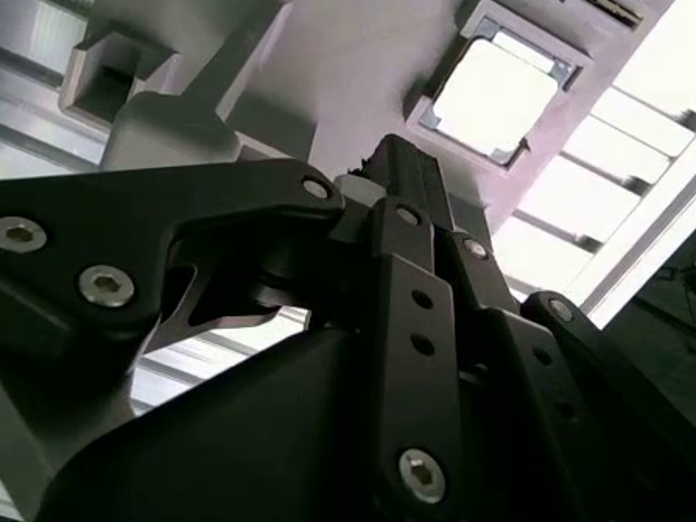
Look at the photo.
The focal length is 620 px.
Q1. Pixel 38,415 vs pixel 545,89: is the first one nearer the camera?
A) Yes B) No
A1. A

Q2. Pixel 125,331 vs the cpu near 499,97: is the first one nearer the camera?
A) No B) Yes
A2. B

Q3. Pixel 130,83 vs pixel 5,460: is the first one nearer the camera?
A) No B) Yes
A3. A

